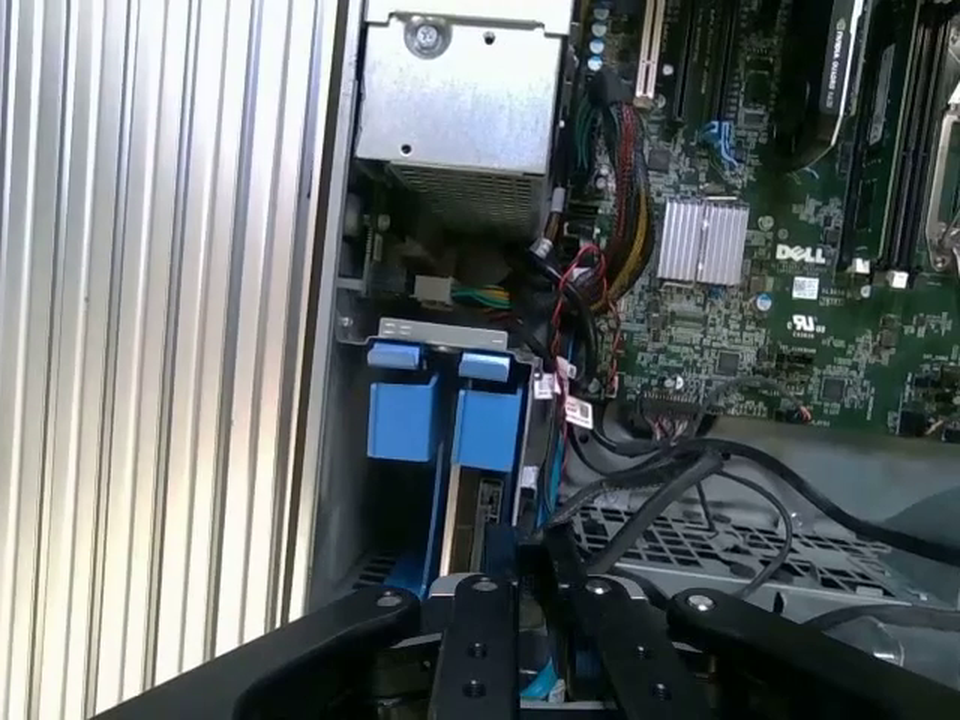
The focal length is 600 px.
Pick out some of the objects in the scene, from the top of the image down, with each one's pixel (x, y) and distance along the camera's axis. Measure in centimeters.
silver heat sink: [459, 99], 18.8 cm
silver heat sink: [702, 242], 31.6 cm
multicolored wire bundle: [627, 251], 26.5 cm
multicolored wire bundle: [488, 296], 27.1 cm
black cable: [584, 315], 25.7 cm
green motherboard: [861, 350], 32.1 cm
black cable: [714, 396], 32.4 cm
black cable: [638, 447], 32.6 cm
black cable: [654, 471], 33.7 cm
black cable: [543, 479], 26.5 cm
black cable: [897, 615], 21.3 cm

